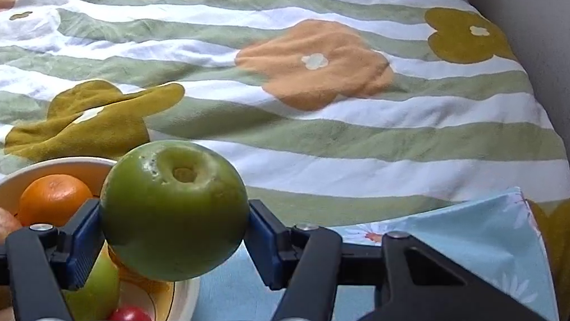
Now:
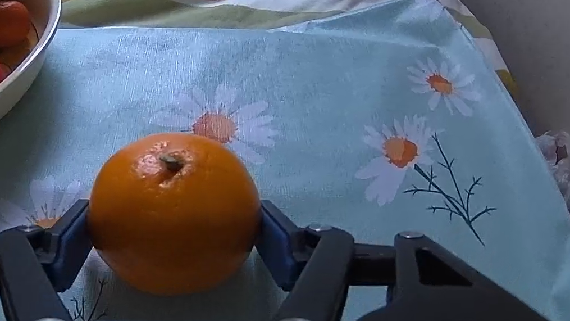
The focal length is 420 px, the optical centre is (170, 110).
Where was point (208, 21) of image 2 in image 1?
[304, 140]
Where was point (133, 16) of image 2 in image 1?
[231, 130]
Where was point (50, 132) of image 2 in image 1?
out of view
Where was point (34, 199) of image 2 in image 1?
out of view
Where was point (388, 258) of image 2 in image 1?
on the gripper
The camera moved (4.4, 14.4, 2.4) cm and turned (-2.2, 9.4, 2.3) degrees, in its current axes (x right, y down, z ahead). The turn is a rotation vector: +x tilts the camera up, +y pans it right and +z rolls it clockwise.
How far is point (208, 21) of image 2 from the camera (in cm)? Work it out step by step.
Match in image 1: (304, 140)
Lens distortion: small
Without the rotation = (304, 140) rotated by (2.2, -9.4, -2.3) degrees = (232, 119)
Parallax in y = 119 − 21 = 98 px
Pixels from centre = 119 − 110 = 9 px
Depth = (focal length × move down − pixels from centre × move ahead) / parallax = (420 × 14.4 − 9 × 2.4) / 98 = (6048 − 21.6) / 98 = 6026.4 / 98 = 61.5 cm
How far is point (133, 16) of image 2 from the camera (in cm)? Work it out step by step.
Match in image 1: (231, 130)
Lens distortion: small
Without the rotation = (231, 130) rotated by (2.2, -9.4, -2.3) degrees = (162, 113)
Parallax in y = 113 − 16 = 97 px
Pixels from centre = 113 − 110 = 3 px
Depth = (focal length × move down − pixels from centre × move ahead) / parallax = (420 × 14.4 − 3 × 2.4) / 97 = (6048 − 7.2) / 97 = 6040.8 / 97 = 62.3 cm
